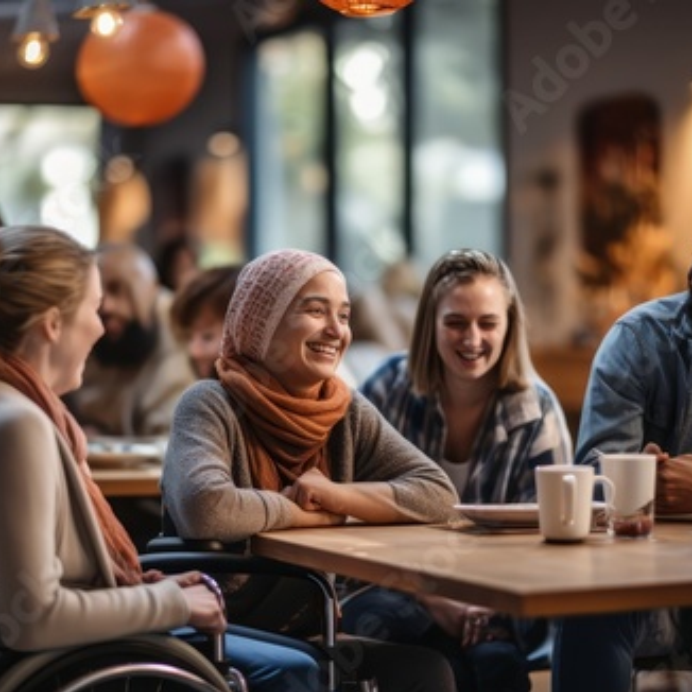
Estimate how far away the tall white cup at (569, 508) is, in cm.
409.5
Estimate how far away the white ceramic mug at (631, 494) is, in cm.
422.3
